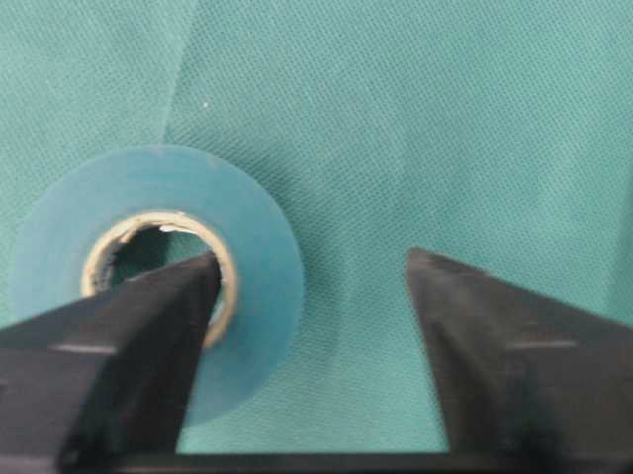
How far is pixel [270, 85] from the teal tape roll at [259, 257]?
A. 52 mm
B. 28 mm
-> A
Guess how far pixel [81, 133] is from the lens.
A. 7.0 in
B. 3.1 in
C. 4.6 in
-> A
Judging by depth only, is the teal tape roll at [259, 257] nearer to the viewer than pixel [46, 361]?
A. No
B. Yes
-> A
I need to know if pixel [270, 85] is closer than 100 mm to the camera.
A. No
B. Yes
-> A
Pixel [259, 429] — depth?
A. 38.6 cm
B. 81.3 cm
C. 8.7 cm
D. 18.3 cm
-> D
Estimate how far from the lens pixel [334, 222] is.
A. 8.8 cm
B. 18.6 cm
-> B
